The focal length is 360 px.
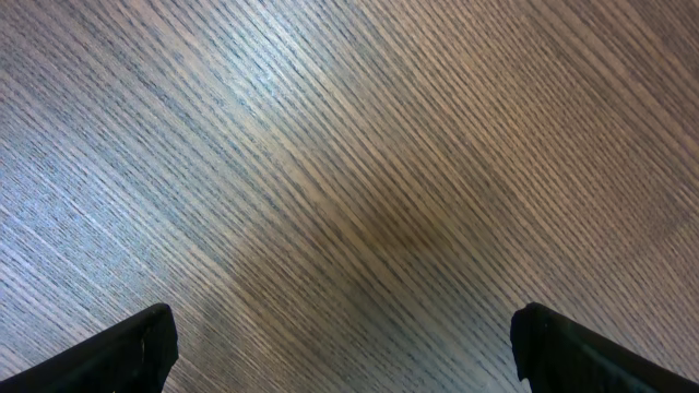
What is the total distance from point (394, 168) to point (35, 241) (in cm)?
12.3

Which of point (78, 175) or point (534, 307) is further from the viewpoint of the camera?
point (78, 175)

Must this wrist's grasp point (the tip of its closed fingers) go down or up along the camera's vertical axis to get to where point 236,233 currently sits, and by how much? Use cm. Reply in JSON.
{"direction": "up", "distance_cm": 2.2}

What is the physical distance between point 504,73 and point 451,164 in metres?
0.035

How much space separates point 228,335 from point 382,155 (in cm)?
8.2

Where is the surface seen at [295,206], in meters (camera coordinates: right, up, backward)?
(-0.019, -0.003, -0.120)

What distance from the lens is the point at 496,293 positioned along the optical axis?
0.126m

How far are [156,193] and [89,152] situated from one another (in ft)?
0.084

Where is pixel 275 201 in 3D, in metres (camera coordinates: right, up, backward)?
(-0.025, -0.001, -0.120)

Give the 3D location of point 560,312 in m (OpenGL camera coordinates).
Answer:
(0.076, -0.042, -0.127)

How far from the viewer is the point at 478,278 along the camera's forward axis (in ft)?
0.410

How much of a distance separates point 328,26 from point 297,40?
1.1cm

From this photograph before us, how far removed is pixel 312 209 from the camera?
0.120 metres

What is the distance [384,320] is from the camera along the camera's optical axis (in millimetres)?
125

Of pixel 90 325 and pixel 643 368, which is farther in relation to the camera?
pixel 90 325

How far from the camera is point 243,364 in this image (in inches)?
4.90

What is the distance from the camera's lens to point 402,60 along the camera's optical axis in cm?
11.7

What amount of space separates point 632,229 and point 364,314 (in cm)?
10.1

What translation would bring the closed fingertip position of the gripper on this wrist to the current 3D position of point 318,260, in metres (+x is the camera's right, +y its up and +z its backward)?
(-0.010, 0.012, -0.027)

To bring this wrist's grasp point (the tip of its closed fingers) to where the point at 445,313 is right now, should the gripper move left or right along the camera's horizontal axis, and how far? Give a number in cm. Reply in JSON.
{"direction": "right", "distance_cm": 3.4}

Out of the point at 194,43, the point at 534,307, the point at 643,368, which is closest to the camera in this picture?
the point at 643,368

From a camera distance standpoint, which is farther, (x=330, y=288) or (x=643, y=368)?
(x=330, y=288)

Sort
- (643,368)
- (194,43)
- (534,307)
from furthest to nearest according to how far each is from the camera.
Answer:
1. (194,43)
2. (534,307)
3. (643,368)

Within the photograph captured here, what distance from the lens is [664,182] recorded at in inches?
4.90

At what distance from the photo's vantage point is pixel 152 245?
0.119 m

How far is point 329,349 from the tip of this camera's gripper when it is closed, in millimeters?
37

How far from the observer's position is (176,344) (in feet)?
0.317
